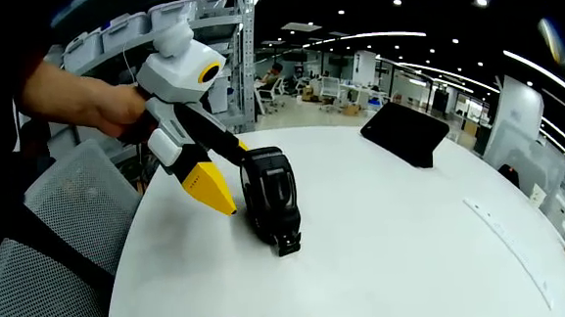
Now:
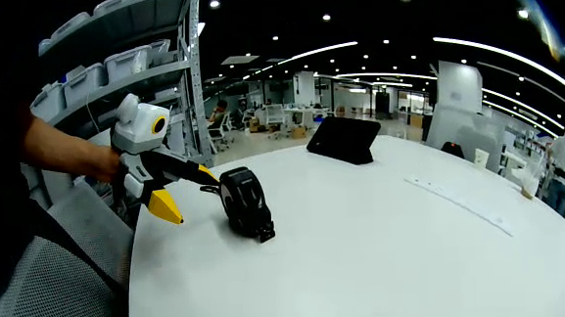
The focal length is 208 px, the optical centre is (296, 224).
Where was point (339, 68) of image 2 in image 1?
[403, 56]
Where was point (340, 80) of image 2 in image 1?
[401, 68]
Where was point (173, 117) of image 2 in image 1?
[221, 72]
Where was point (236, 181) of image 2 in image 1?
[260, 169]
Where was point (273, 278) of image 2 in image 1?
[282, 316]
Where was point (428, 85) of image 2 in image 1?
[489, 96]
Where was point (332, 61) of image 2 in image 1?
[397, 47]
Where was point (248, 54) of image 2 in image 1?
[310, 23]
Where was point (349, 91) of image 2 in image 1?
[408, 81]
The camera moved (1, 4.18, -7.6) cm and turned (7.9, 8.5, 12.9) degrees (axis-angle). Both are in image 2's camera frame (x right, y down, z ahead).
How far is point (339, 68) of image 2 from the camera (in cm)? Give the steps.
Same point in image 1: (403, 56)
Lens distortion: too large to triangulate
Depth by eye ~ 457.6 cm
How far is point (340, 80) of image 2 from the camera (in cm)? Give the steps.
Same point in image 1: (401, 68)
Lens distortion: too large to triangulate
Depth by eye ~ 473.4 cm
